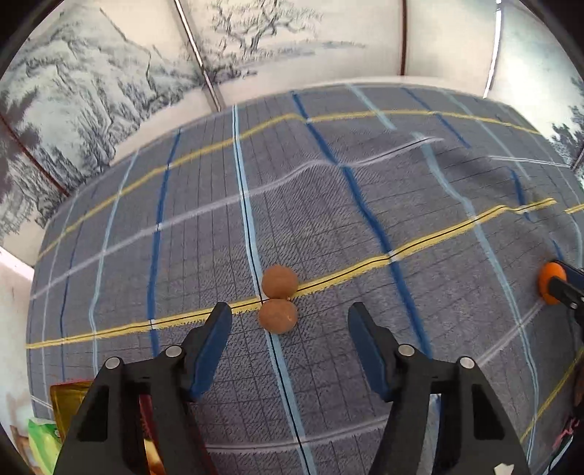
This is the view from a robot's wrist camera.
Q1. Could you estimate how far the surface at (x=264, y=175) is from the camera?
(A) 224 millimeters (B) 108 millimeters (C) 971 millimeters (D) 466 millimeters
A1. A

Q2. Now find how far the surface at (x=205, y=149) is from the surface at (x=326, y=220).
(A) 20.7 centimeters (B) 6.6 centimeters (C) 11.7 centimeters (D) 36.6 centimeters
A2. A

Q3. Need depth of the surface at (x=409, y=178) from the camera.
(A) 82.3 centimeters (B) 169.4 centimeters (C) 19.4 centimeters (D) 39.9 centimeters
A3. C

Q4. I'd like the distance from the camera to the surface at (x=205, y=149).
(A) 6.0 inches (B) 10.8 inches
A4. B

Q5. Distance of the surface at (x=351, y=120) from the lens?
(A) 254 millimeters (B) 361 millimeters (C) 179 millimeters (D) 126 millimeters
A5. A

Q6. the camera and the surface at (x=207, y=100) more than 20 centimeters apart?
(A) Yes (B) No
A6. A

